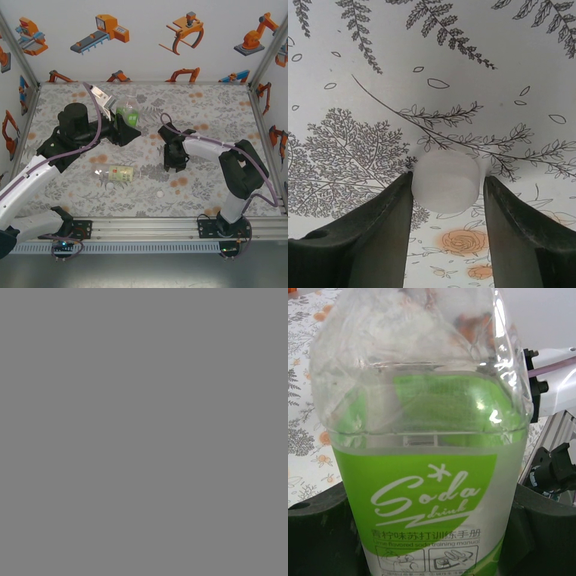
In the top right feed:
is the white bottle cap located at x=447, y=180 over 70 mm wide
Nope
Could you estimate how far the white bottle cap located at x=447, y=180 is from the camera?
135 mm
